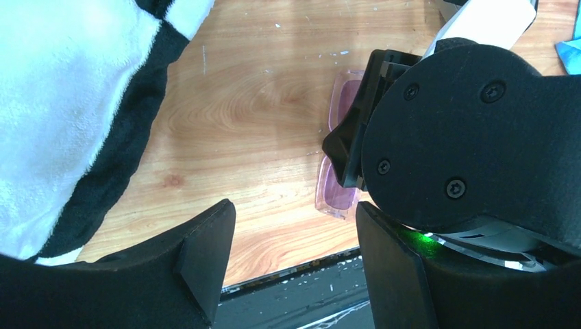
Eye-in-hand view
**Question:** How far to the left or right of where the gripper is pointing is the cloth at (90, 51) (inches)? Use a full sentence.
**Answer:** The left/right displacement of the cloth at (90, 51) relative to the tool tip is 3.3 in left.

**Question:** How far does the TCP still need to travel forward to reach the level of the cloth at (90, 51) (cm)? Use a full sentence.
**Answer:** The forward distance from the fingertips along the gripper's pointing direction to the cloth at (90, 51) is 2.9 cm.

